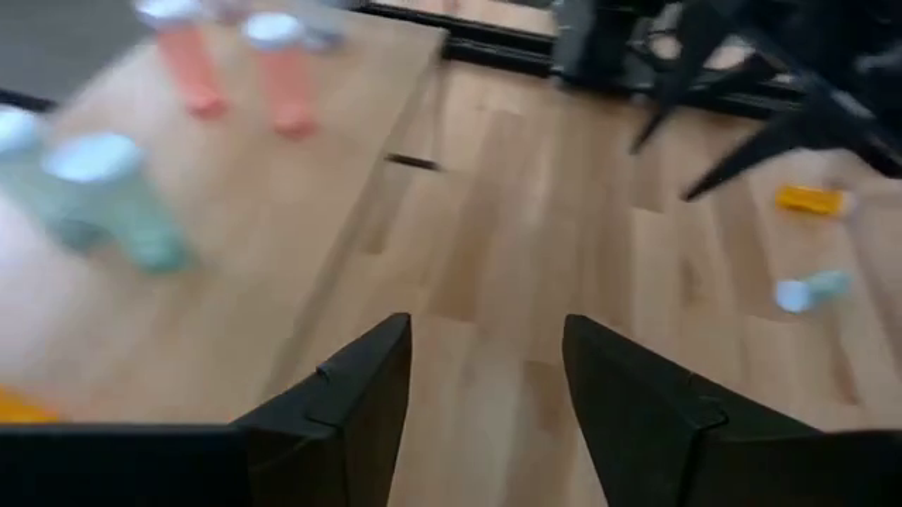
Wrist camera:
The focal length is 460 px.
Can you tell me whether the pink medicine bottle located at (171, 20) is within 58 centimeters of the gripper's fingertips in a straight line?
a) Yes b) No
Answer: a
Horizontal centring check: should the white cap located at (274, 28) move left or right, with the camera held still?
a) left b) right
Answer: b
Hey, if I want the gripper to keep clear of the white cap located at (274, 28), should it head down or up in the picture?
a) up b) down
Answer: b
